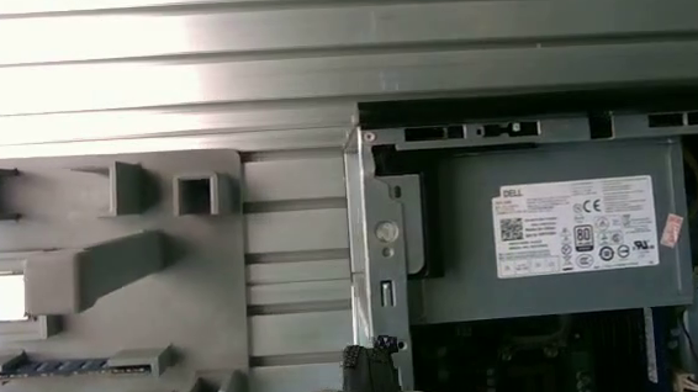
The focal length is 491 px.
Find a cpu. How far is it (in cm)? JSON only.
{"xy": [2, 296], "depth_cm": 35.7}
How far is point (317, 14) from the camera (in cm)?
38.9
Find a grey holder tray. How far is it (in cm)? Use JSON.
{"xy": [190, 281], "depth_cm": 37.3}
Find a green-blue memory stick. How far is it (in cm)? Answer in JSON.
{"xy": [50, 365], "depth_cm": 35.8}
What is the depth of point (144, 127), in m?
0.383
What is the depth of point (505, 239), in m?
0.227
